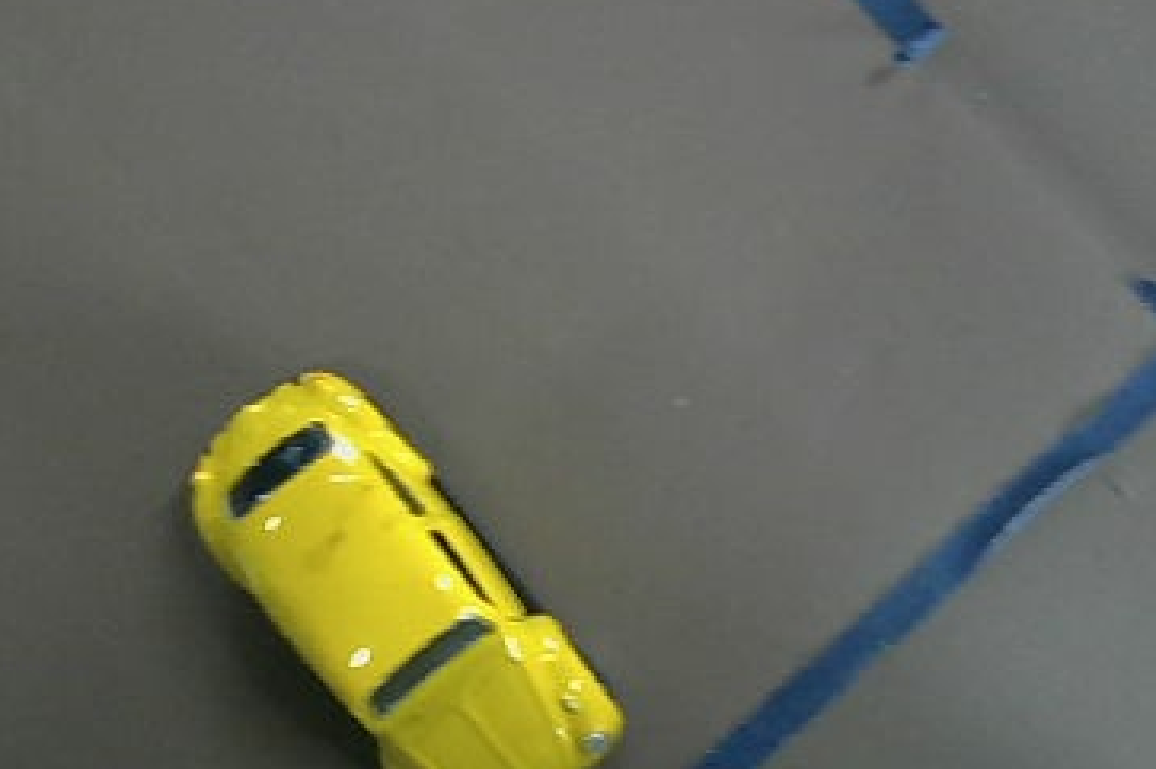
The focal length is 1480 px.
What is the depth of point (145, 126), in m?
0.335
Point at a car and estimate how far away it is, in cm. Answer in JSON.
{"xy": [330, 518], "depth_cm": 29.9}
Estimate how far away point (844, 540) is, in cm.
32.2
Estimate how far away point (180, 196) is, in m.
0.334
